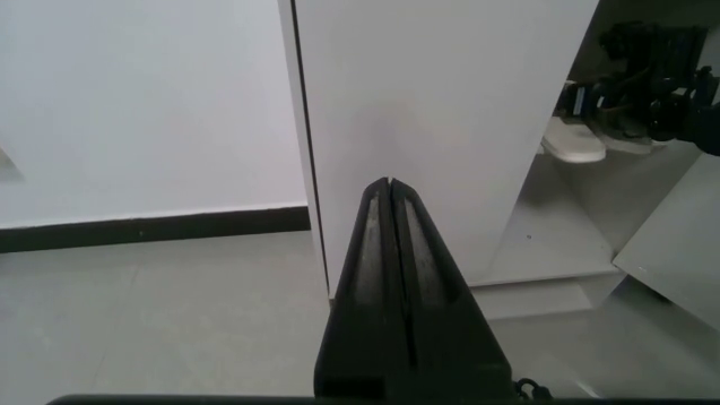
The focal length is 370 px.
* **point (x=653, y=260) range from camera:** 510 millimeters.
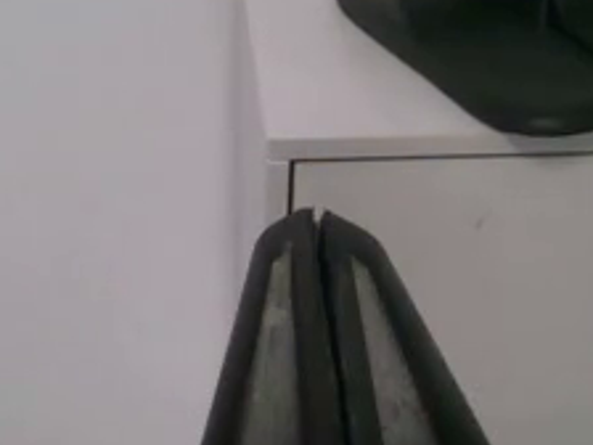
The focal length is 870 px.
* **point (x=546, y=181) range from camera:** 362 millimeters.
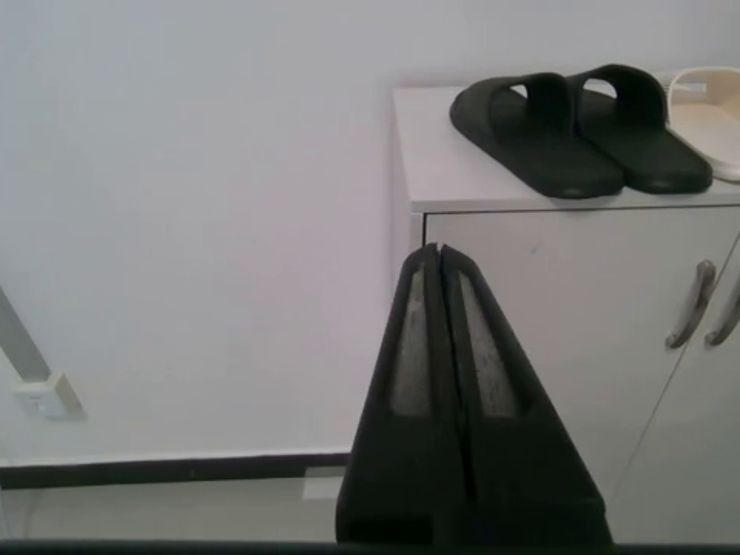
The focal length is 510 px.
* **point (x=705, y=446) range from camera:** 516 millimeters.
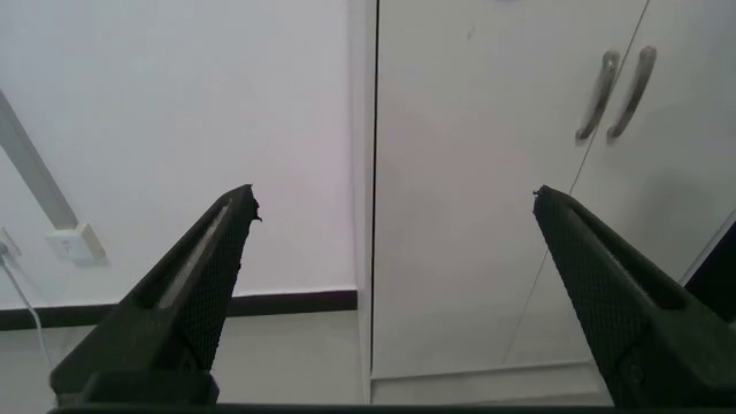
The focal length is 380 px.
* **point (x=307, y=108) range from camera:** 621 millimeters.
